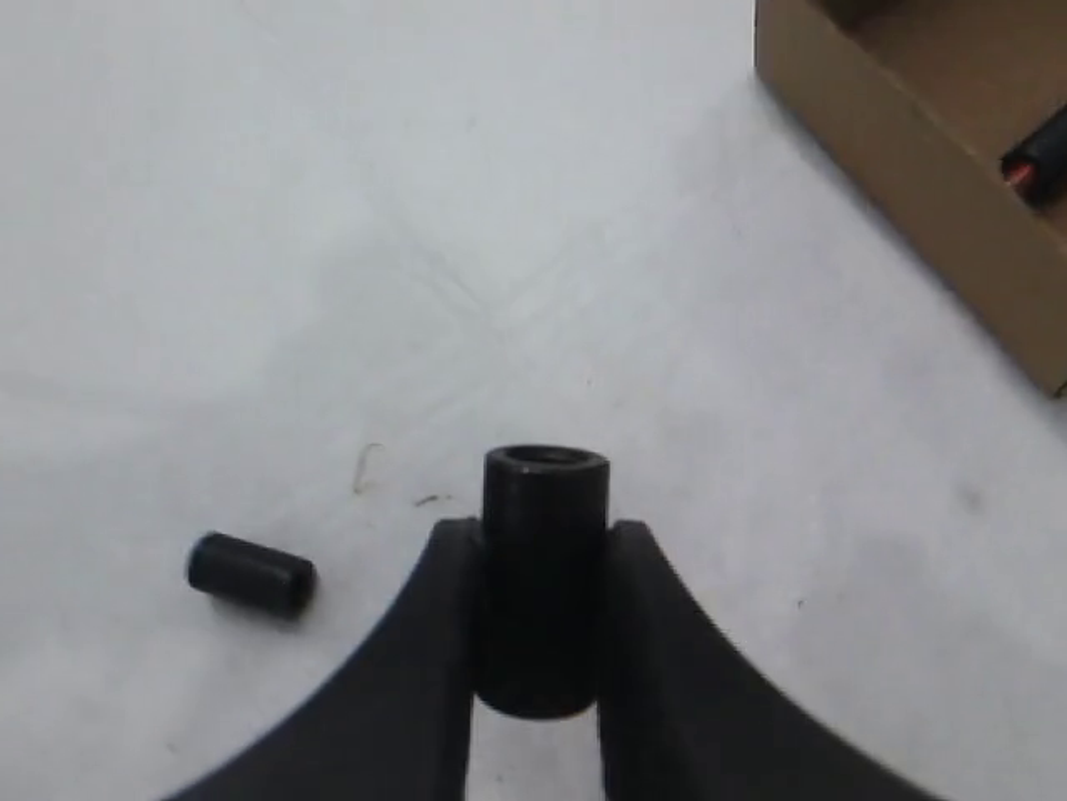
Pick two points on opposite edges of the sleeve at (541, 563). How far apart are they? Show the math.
True span: about 3.8 cm
Edge pixels: (532, 718), (548, 445)
Span in the image = sqrt((548 - 532)^2 + (718 - 445)^2) = 273 px
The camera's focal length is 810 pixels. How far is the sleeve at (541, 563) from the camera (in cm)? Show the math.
Depth = focal length * true span / span in the image = 810 * 3.8 / 273 = 11.3 cm
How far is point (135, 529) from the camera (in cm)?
24.9
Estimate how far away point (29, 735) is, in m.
0.236
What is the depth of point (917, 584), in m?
0.206
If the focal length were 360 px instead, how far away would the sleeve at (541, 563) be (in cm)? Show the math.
Depth = focal length * true span / span in the image = 360 * 3.8 / 273 = 5.0 cm
